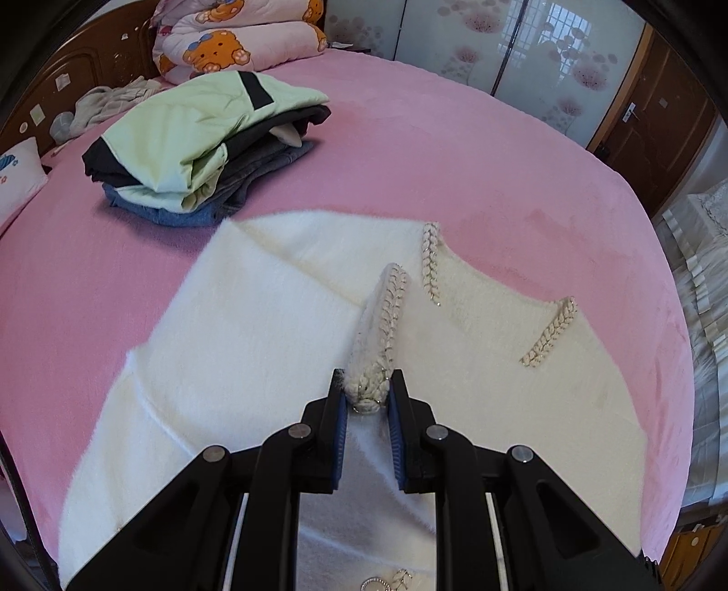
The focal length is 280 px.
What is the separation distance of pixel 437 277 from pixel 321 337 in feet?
0.460

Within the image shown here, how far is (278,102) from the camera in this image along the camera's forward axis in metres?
0.272

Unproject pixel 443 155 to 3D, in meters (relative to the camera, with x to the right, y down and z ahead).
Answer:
(0.157, -0.299, 0.476)

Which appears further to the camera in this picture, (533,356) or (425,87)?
(425,87)

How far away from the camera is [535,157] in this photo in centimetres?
57.5

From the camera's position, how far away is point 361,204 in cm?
35.9

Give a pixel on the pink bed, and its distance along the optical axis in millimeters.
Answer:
[409, 159], 449 millimeters

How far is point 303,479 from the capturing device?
61 millimetres

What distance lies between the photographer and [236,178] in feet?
0.959

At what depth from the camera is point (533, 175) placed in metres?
0.509

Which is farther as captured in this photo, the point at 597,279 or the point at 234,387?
the point at 597,279

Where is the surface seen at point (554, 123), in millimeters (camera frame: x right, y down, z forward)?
(1220, -1179, 1179)

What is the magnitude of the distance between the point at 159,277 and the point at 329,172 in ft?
0.901

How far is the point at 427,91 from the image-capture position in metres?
0.718

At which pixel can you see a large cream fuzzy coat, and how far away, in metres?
[272, 345], 0.218 metres

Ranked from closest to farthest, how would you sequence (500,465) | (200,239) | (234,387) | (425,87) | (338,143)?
(500,465), (234,387), (200,239), (338,143), (425,87)

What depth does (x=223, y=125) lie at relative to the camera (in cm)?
22.5

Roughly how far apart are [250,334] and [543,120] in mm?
2004

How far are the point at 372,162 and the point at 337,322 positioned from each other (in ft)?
1.055
